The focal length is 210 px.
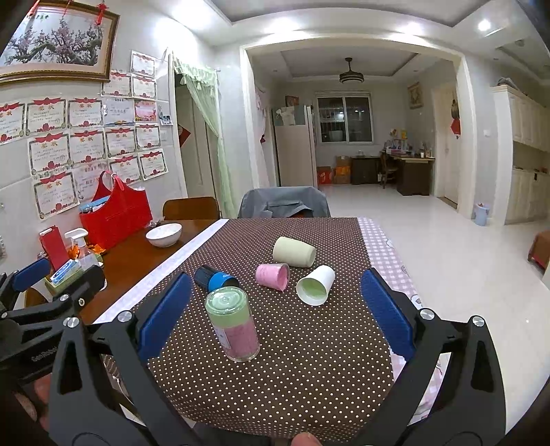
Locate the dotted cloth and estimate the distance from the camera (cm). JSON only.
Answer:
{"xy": [275, 377], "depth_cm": 26.9}

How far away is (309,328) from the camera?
373 mm

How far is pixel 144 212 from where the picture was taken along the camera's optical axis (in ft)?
3.453

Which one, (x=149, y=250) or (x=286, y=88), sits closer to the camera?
(x=149, y=250)

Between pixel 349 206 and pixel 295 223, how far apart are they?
2.568 metres

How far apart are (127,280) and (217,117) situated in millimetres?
2251

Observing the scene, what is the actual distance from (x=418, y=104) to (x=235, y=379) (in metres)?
5.039

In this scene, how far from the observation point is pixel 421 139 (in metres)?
3.522

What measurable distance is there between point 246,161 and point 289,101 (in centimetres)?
208.2

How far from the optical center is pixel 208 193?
104.47 inches

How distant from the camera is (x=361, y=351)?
0.294 metres

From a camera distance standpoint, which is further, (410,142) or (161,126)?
(410,142)

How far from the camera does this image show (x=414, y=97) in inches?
133.68

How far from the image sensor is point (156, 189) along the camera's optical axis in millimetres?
1425

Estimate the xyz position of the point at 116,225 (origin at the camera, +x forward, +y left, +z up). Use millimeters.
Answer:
(849, 805, -71)

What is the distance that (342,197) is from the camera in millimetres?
3668

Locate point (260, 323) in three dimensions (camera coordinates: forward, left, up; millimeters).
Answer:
(399, 34, -234)

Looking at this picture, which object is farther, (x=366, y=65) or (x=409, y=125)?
(x=409, y=125)
